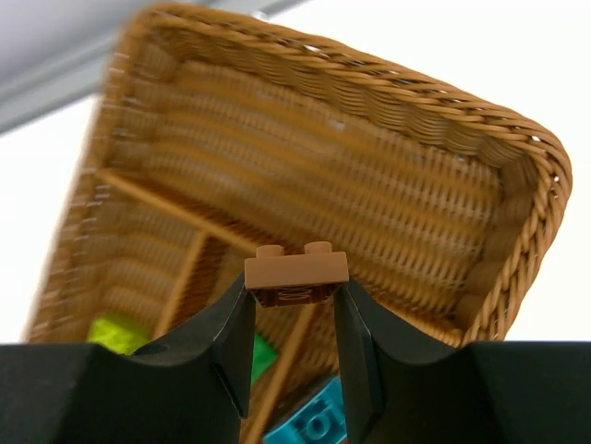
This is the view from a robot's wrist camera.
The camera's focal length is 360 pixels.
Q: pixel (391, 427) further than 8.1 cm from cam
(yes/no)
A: No
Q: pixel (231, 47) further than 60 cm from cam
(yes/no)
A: No
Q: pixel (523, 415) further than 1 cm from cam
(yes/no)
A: Yes
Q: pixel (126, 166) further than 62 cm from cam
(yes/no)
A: No
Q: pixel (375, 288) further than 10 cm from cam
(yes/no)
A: Yes
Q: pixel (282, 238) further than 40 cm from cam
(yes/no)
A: No
